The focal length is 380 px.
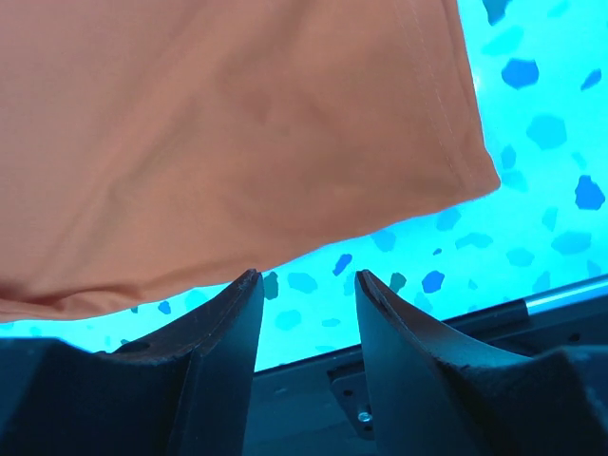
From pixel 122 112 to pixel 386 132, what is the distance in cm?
12.7

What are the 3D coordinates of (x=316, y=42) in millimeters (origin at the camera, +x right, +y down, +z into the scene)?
(2, -82, 159)

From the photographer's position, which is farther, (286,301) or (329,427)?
(329,427)

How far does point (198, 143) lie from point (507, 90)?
0.480 feet

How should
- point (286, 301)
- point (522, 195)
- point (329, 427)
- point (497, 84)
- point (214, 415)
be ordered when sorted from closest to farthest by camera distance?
point (214, 415) → point (497, 84) → point (522, 195) → point (286, 301) → point (329, 427)

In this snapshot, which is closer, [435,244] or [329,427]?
[435,244]

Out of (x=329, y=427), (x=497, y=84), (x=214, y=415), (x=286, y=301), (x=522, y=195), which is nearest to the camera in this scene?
(x=214, y=415)

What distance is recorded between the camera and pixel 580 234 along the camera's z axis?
7.71 inches

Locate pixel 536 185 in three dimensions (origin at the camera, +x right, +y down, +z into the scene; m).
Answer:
(0.112, -0.024, 0.185)

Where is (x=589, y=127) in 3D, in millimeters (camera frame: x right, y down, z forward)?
(128, -49, 170)

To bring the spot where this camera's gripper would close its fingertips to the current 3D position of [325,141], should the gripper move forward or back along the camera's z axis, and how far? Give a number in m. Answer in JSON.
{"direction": "forward", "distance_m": 0.029}

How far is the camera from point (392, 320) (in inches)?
3.64

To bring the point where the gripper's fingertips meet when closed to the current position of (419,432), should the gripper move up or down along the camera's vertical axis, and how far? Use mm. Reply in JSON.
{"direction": "down", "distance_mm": 19}

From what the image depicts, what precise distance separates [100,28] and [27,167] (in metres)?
0.088

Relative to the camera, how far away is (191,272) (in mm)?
222

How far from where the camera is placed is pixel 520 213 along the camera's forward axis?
192 millimetres

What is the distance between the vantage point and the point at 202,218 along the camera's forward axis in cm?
20.5

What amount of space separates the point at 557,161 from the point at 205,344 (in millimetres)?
182

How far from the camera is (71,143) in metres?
0.189

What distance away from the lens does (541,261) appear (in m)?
0.205

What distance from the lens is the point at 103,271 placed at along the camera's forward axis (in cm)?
22.7

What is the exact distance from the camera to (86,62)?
0.556 feet

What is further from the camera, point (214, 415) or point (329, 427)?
point (329, 427)

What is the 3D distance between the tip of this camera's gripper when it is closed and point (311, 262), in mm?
66

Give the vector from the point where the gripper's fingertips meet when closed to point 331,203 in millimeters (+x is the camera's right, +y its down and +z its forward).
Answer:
(11, -34, 45)

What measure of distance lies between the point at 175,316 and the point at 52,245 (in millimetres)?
83

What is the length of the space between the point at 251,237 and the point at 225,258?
23 millimetres
